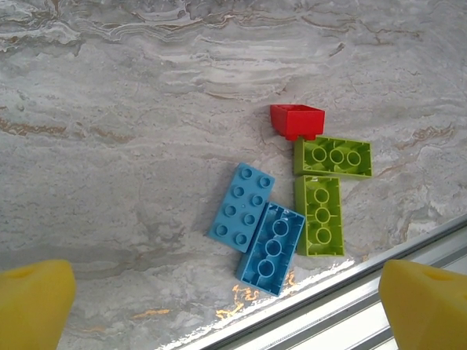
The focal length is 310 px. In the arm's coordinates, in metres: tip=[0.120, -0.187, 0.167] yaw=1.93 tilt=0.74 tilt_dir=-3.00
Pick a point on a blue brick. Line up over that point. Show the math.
Blue brick: pixel (248, 191)
Spot straight below the gripper: (187, 260)
Gap right in the image ≈ 0.044 m
Gap up in the image ≈ 0.053 m
Image right, in the arm's axes = (cos(yaw), sin(yaw)) = (cos(1.93), sin(1.93)) = (-0.352, 0.936)
Image up, in the arm's axes = (-sin(yaw), cos(yaw)) = (-0.936, -0.352)
Move = gap right × image right + gap up × image up = 0.044 × (-0.352, 0.936) + 0.053 × (-0.936, -0.352) = (-0.065, 0.023) m
Target = tip + move = (0.120, -0.187) + (-0.065, 0.023) = (0.055, -0.164) m
Distance to move = √((-0.065)² + 0.023²) = 0.069 m
Lined up already (within 0.02 m)? 0.069 ≥ 0.02, so no
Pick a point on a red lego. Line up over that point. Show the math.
Red lego: pixel (293, 120)
Spot straight below the gripper: (187, 260)
Gap right in the image ≈ 0.075 m
Gap up in the image ≈ 0.104 m
Image right, in the arm's axes = (cos(yaw), sin(yaw)) = (cos(1.93), sin(1.93)) = (-0.352, 0.936)
Image up, in the arm's axes = (-sin(yaw), cos(yaw)) = (-0.936, -0.352)
Move = gap right × image right + gap up × image up = 0.075 × (-0.352, 0.936) + 0.104 × (-0.936, -0.352) = (-0.124, 0.034) m
Target = tip + move = (0.120, -0.187) + (-0.124, 0.034) = (-0.004, -0.153) m
Distance to move = √((-0.124)² + 0.034²) = 0.129 m
Lined up already (within 0.02 m)? 0.129 ≥ 0.02, so no
